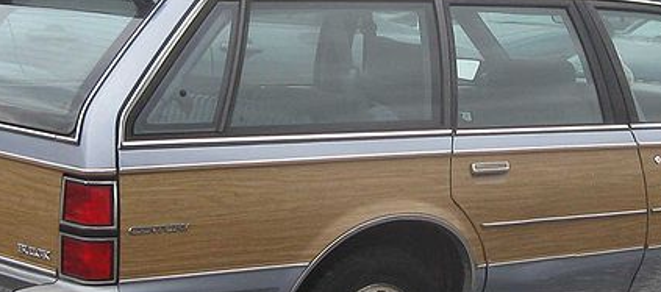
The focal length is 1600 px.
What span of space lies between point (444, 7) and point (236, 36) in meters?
0.87

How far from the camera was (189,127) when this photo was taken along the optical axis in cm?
467

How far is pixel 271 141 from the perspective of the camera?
4788 millimetres

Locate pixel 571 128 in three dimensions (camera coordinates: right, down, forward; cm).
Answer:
(84, -6, 558)

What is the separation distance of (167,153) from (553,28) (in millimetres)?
1794

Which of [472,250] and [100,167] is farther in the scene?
[472,250]

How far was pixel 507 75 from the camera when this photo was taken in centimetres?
553

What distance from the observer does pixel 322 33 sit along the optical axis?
5.10 meters

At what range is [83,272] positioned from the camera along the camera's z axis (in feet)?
14.7

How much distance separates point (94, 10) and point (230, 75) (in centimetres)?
50

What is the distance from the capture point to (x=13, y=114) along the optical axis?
15.7 ft

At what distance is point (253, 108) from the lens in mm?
4835

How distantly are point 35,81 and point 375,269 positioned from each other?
1.19 m

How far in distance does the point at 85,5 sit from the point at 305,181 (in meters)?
0.90

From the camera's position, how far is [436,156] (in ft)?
16.9

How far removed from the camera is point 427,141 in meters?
5.16

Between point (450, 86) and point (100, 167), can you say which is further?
point (450, 86)

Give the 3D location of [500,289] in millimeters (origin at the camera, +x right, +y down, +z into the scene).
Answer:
(578, 488, 5407)

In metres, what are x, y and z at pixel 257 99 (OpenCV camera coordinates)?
(-0.22, -0.14, 4.86)

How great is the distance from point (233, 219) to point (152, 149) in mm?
323
